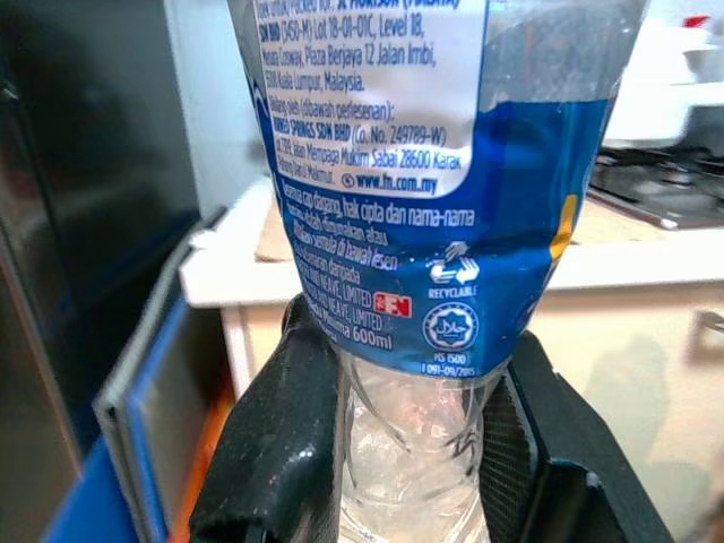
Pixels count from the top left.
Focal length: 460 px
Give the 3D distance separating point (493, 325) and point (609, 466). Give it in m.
approx. 0.024 m

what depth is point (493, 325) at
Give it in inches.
approx. 2.4 in

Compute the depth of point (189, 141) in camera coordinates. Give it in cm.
approx. 86.2 cm

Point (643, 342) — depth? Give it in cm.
approx. 47.8 cm

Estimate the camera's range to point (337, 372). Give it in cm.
approx. 6.9 cm

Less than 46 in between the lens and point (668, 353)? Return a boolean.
true

